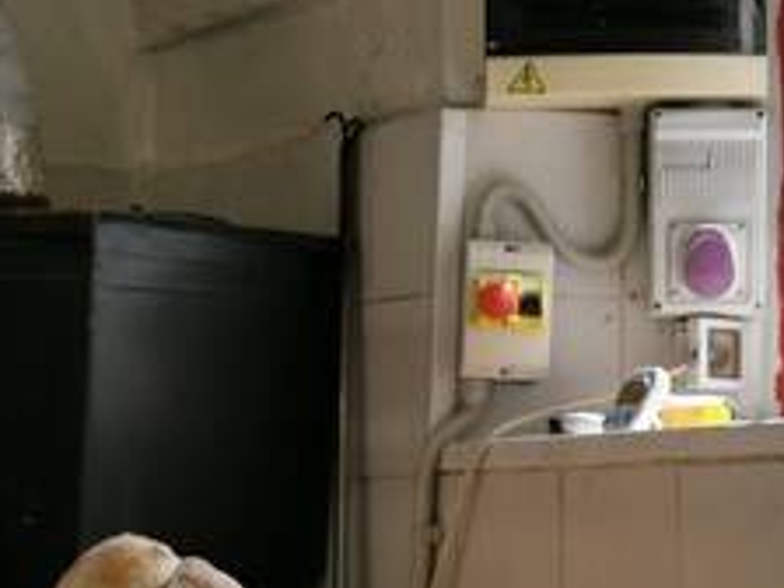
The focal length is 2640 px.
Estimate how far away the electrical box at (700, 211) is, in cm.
368.9
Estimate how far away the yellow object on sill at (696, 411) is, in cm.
354.3
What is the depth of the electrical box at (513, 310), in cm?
372.1
